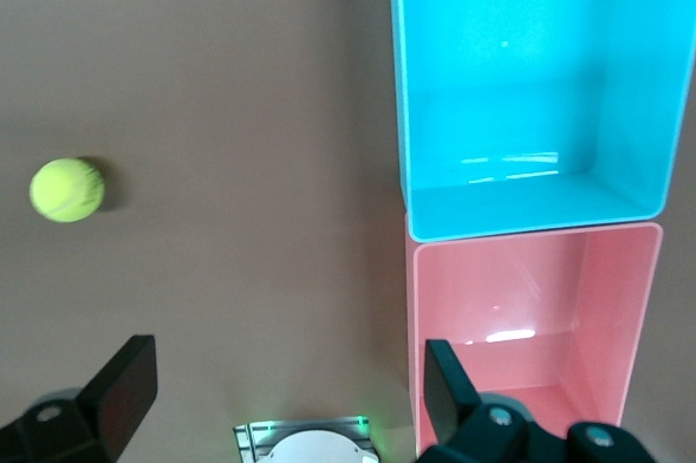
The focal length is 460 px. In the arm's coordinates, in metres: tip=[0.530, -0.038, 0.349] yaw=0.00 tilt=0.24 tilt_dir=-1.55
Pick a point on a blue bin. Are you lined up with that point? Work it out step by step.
Blue bin: pixel (511, 52)
Going straight down, the gripper lands at: (308, 123)
Error right in the picture ≈ 0.211 m
Error up in the picture ≈ 0.072 m
Picture right, in the arm's axes = (cos(yaw), sin(yaw)) = (cos(0.00), sin(0.00)) = (1.000, 0.000)
Picture up, in the arm's axes = (-sin(yaw), cos(yaw)) = (0.000, 1.000)
Move = error right × picture right + error up × picture up = 0.211 × (1.000, 0.000) + 0.072 × (0.000, 1.000) = (0.211, 0.072) m
Goal = tip + move = (0.530, -0.038) + (0.211, 0.072) = (0.741, 0.034) m
Distance to move = √(0.211² + 0.072²) = 0.223 m
Lined up (within 0.02 m)? 0.223 ≥ 0.02, so no
